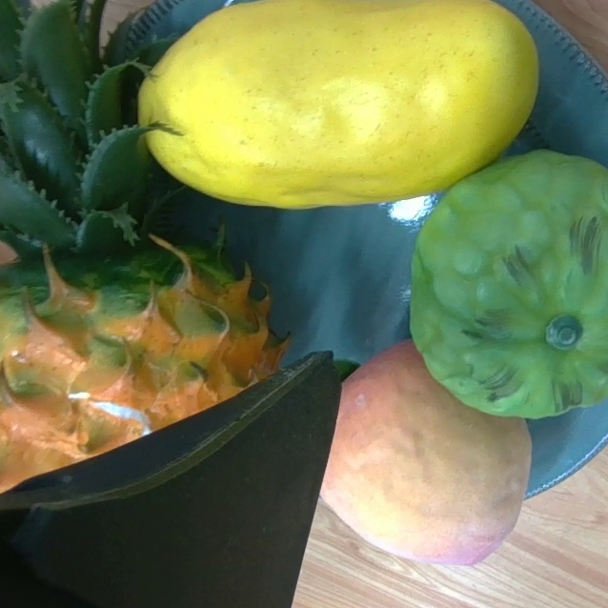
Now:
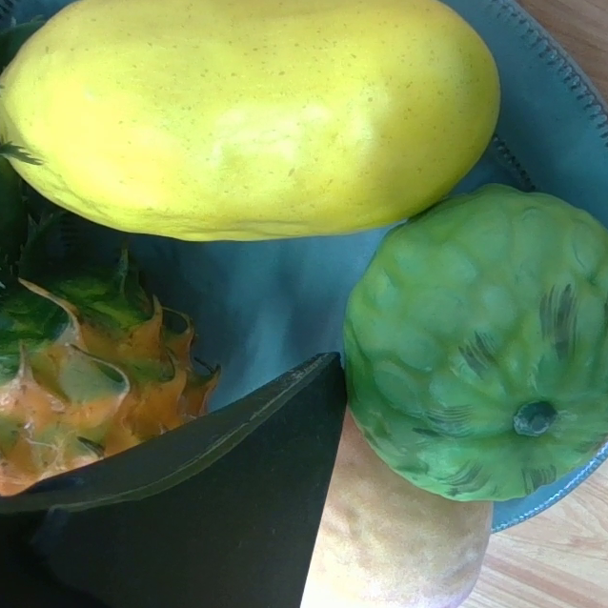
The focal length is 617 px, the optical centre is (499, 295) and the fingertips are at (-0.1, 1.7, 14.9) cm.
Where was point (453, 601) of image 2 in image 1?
[498, 531]
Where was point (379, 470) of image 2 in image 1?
[438, 395]
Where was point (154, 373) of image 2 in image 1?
[243, 325]
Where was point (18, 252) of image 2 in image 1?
[142, 219]
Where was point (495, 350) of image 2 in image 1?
[531, 261]
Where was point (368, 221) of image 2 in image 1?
[433, 176]
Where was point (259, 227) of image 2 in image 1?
[344, 184]
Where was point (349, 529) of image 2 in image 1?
[414, 447]
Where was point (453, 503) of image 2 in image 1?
[499, 428]
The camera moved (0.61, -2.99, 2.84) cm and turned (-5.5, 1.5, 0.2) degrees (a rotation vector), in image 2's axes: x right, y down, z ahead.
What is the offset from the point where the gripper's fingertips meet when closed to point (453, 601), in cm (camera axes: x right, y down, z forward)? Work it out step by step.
Match in image 1: (498, 531)
Lens distortion: small
Without the rotation = (498, 531) rotated by (5.5, -1.5, -0.2) degrees = (483, 465)
Shift in y = 465 − 601 = -136 px
Pixels from centre = 465 − 295 = 170 px
Depth = (focal length × move down − pixels from centre × move ahead) / shift = (617 × (-2.99) − 170 × 2.84) / (-136) = (-1844.83 − 482.8) / (-136) = -2327.63 / (-136) = 17.1 cm
Right of the camera = (x − centre x) × depth / focal length = (453 − 499) × 17.1 / 617 = -1.3 cm
Down from the camera = (y − centre y) × depth / focal length = (601 − 295) × 17.1 / 617 = 8.5 cm
Offset = (right, down, depth) − fingertips = (-1.3, 8.5, 17.1) − (-0.1, 1.7, 14.9) = (-1.2, 6.8, 2.2) cm
Is that point where the fingertips would close? no
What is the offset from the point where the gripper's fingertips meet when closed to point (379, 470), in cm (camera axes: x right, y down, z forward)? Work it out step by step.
Match in image 1: (438, 395)
Lens distortion: small
Without the rotation = (438, 395) rotated by (5.5, -1.5, -0.2) degrees = (423, 335)
Shift in y = 335 − 470 = -135 px
Pixels from centre = 335 − 295 = 40 px
Depth = (focal length × move down − pixels from centre × move ahead) / shift = (617 × (-2.99) − 40 × 2.84) / (-135) = (-1844.83 − 113.6) / (-135) = -1958.43 / (-135) = 14.5 cm
Right of the camera = (x − centre x) × depth / focal length = (379 − 499) × 14.5 / 617 = -2.8 cm
Down from the camera = (y − centre y) × depth / focal length = (470 − 295) × 14.5 / 617 = 4.1 cm
Offset = (right, down, depth) − fingertips = (-2.8, 4.1, 14.5) − (-0.1, 1.7, 14.9) = (-2.7, 2.4, -0.4) cm
Is that point where the fingertips would close? maybe
